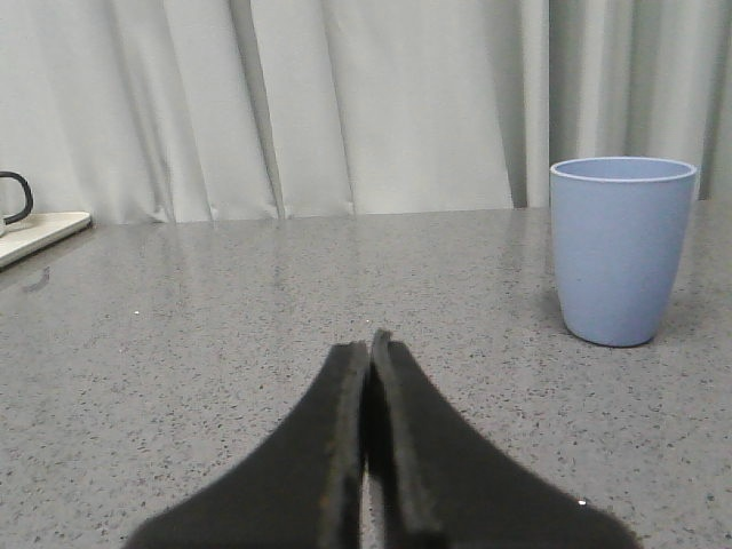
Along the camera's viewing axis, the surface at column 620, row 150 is 696 millimetres out.
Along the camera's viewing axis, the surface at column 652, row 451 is 253 millimetres out.
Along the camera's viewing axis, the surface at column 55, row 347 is 397 millimetres out.
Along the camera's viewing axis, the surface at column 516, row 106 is 669 millimetres out.
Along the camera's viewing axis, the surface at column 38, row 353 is 387 millimetres out.
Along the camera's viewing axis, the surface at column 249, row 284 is 490 millimetres out.
